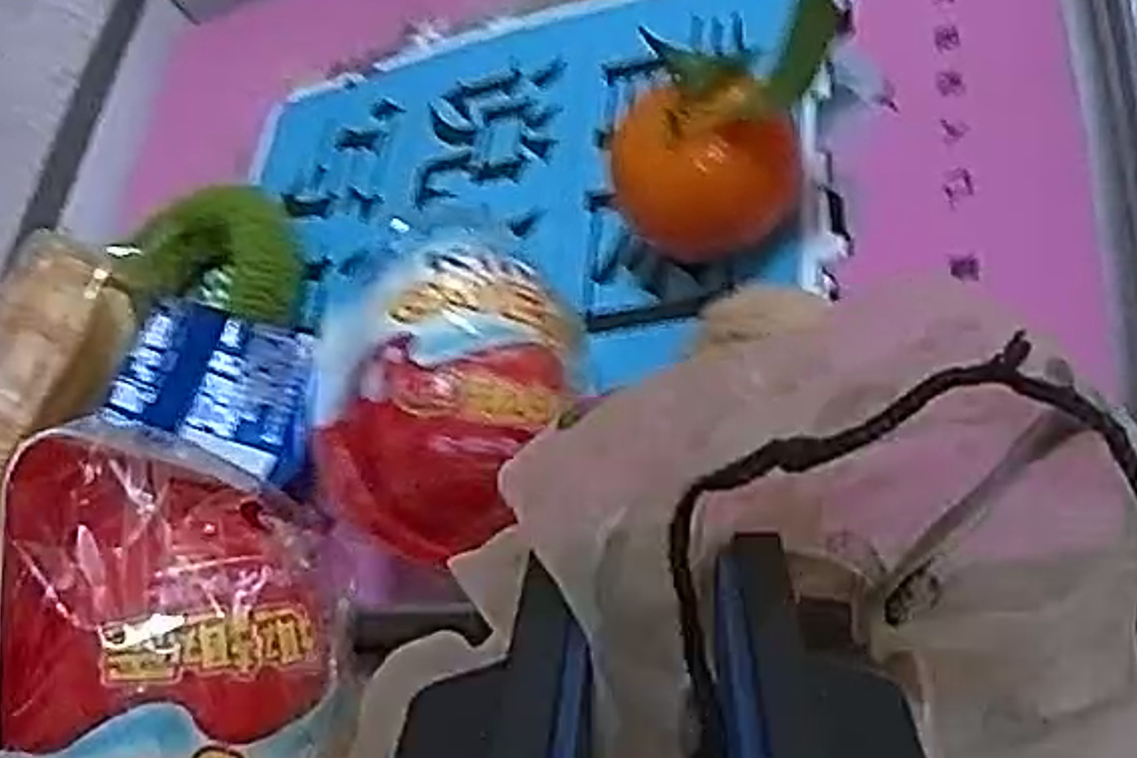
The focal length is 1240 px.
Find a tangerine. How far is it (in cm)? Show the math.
Location: (700, 171)
Edges: (608, 152), (799, 206)
Span in the image = √((799 - 608)² + (206 - 152)²) = 198 px
True span ≈ 3.9 cm
Distance = focal length × true span / span in the image = 1240 × 3.9 / 198 = 24.4 cm
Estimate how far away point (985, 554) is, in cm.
10.5
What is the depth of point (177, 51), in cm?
39.4
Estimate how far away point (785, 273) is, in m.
0.242
